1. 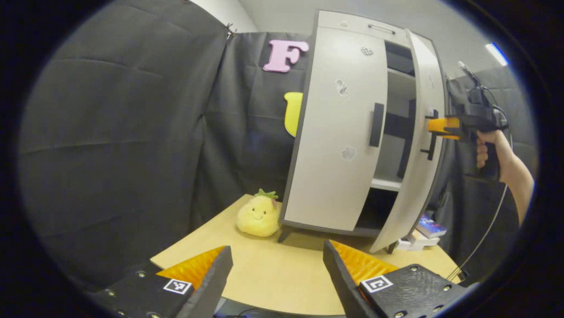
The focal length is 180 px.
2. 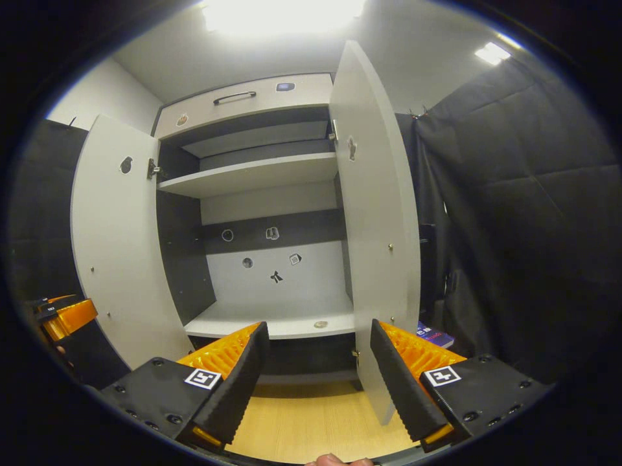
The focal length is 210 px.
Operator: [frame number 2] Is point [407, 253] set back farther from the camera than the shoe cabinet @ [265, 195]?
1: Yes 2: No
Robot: 2
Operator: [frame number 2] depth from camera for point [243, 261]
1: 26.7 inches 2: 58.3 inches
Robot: 1
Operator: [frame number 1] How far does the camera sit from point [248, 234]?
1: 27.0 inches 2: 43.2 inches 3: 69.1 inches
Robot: 1
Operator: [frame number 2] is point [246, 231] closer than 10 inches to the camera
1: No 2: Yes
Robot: 1
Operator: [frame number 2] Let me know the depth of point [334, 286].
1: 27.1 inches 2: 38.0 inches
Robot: 1
